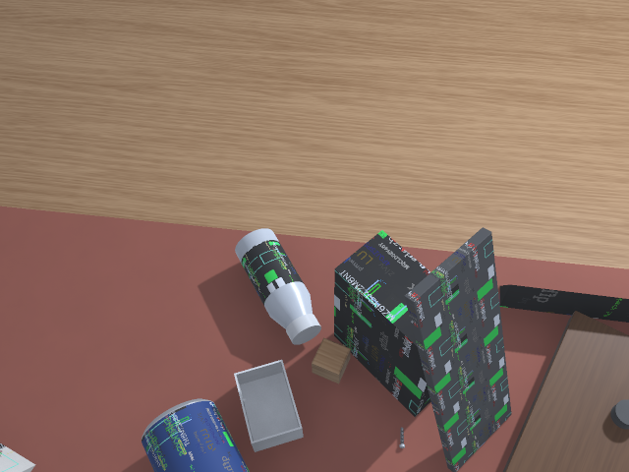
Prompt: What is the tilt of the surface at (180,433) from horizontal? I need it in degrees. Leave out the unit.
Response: 1

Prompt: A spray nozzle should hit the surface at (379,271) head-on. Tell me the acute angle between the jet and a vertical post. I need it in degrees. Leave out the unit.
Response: 0

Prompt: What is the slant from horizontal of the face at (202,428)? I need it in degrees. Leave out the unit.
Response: 30

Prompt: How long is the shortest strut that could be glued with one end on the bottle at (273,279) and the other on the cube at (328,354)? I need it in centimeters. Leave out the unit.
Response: 1.1

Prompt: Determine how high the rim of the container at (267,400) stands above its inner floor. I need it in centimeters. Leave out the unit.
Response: 2.6

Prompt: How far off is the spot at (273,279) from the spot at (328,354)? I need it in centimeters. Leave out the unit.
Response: 8.5

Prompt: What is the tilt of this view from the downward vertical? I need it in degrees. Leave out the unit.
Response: 32

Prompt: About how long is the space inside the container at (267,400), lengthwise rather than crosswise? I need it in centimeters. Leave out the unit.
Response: 6.0

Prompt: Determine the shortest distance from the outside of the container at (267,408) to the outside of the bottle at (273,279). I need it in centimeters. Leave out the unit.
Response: 2.0

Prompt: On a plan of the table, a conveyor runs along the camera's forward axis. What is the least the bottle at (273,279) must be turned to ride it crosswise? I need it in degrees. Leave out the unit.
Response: 62

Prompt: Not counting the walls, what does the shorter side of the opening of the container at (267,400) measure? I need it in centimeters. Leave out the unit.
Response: 4.1

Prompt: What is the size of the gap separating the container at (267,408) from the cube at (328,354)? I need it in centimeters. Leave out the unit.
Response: 2.4

